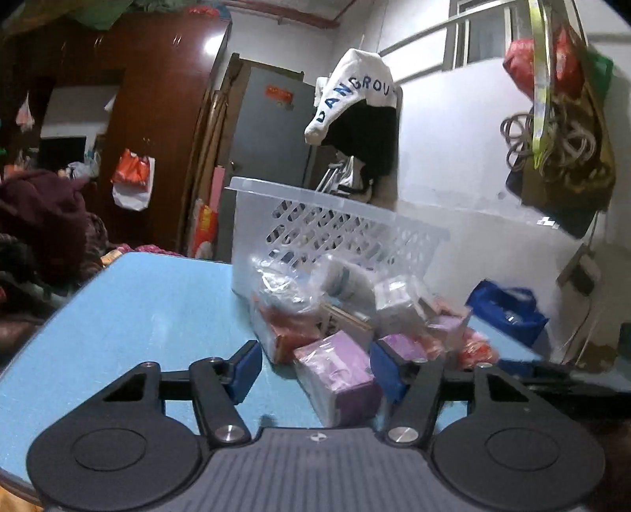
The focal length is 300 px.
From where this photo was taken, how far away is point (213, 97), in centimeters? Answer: About 224.2 cm
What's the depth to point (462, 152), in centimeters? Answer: About 96.8 cm
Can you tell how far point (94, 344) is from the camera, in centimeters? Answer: About 16.6 cm
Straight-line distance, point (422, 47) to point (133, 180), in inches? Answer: About 85.0 in
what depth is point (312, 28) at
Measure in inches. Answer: About 92.2 in
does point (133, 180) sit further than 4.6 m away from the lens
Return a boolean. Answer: False
